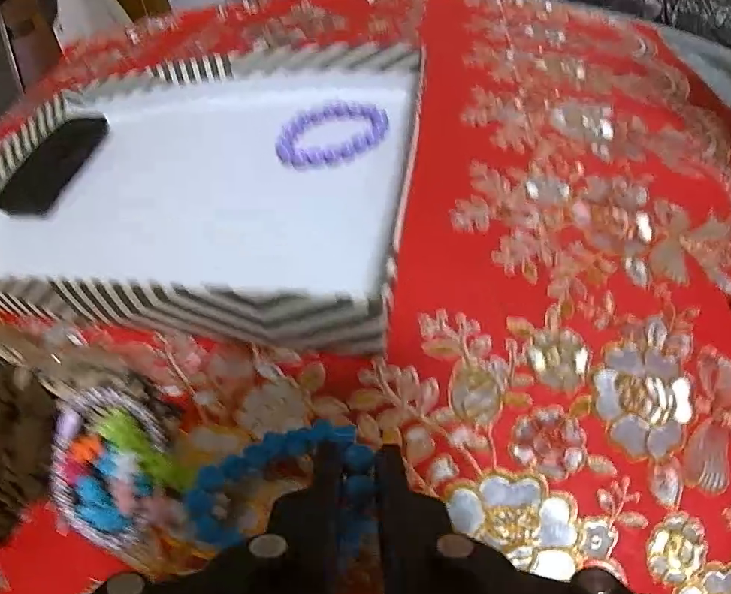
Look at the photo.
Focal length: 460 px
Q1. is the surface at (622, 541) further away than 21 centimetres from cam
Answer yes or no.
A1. no

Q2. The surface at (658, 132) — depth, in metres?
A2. It's roughly 0.277 metres from the lens.

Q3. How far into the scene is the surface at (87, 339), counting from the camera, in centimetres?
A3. It's about 19.5 centimetres away.

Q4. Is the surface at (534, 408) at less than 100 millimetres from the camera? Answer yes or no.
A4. no

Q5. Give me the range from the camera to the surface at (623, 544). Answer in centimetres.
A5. Somewhere near 12.2 centimetres.

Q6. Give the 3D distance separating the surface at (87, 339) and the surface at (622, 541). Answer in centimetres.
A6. It's about 24.5 centimetres.

